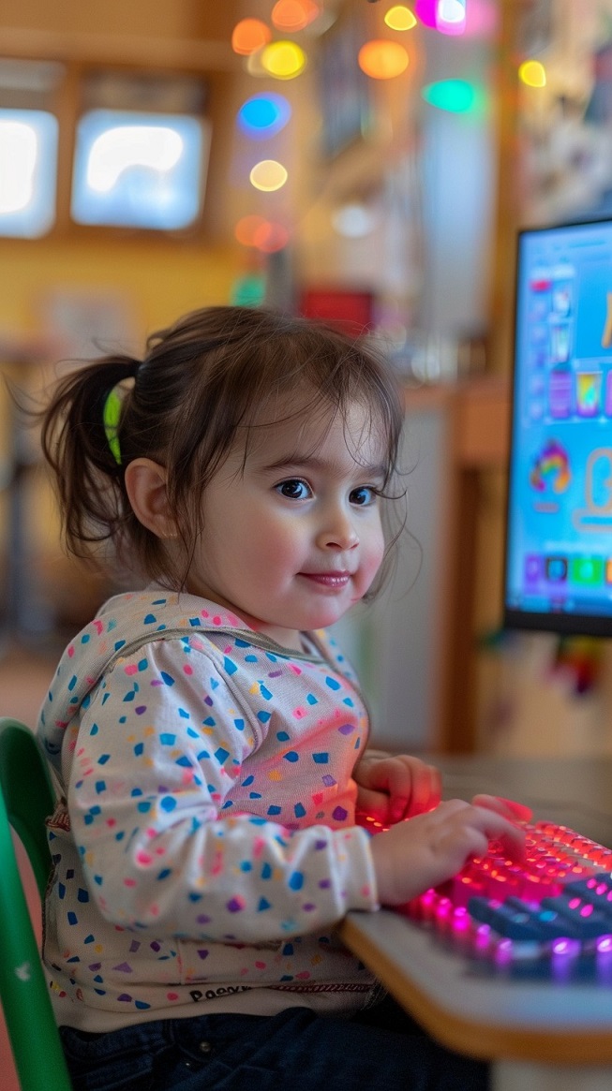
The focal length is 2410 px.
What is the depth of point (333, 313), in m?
3.394
